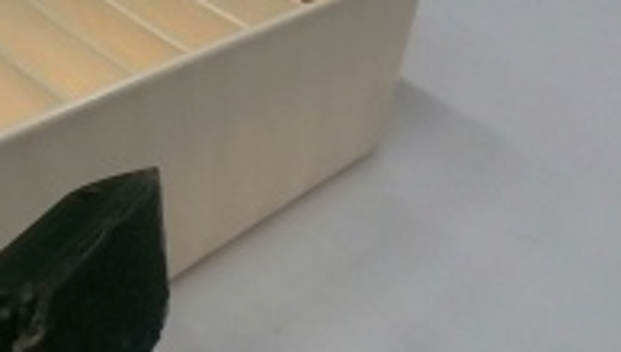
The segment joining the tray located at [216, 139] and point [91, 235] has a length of 13 centimeters.
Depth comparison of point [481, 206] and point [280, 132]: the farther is point [481, 206].
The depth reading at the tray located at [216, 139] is 21 centimeters.
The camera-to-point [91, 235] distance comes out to 8 centimeters.
